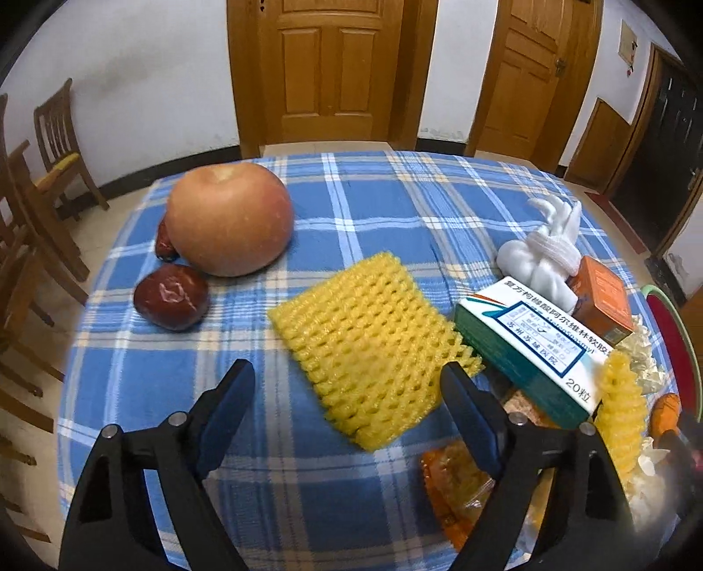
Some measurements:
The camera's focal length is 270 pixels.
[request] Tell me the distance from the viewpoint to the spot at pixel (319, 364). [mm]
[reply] The camera is 115 millimetres from the spot at pixel (319, 364).
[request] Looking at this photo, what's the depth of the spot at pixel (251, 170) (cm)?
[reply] About 13 centimetres.
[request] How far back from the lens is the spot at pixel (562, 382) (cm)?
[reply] Roughly 8 centimetres.
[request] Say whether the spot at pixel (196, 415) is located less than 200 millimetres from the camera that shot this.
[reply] yes
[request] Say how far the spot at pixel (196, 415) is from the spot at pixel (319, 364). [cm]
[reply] I get 6 centimetres.
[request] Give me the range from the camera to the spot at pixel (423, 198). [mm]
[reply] About 211 millimetres.
